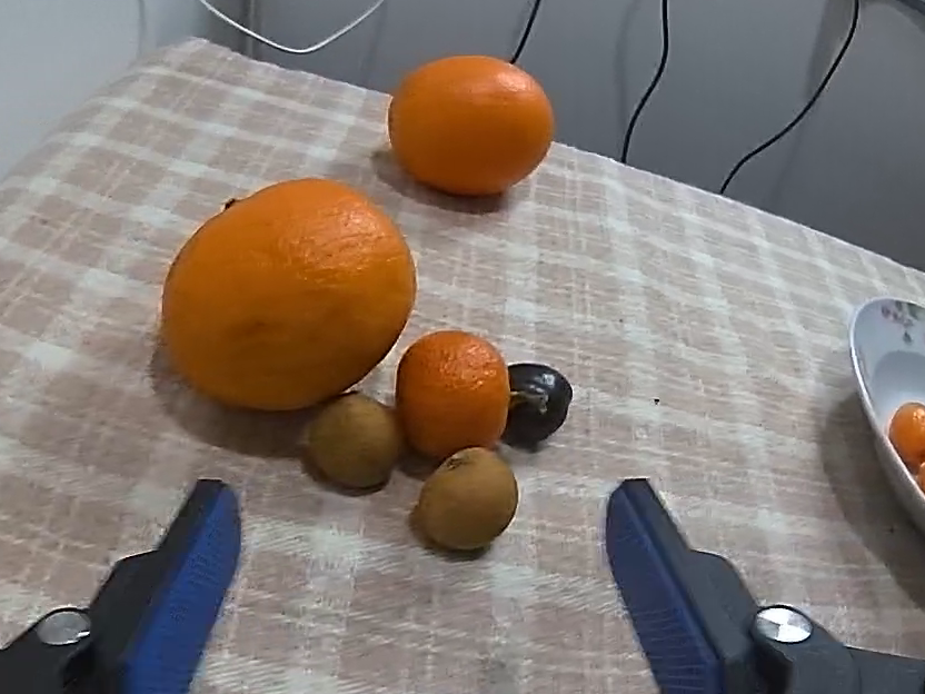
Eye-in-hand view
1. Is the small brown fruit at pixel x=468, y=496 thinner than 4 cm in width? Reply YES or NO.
YES
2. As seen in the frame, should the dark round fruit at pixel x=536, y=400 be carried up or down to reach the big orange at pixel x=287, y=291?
up
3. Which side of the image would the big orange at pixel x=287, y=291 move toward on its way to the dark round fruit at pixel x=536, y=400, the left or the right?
right
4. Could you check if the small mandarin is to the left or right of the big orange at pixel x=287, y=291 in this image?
right
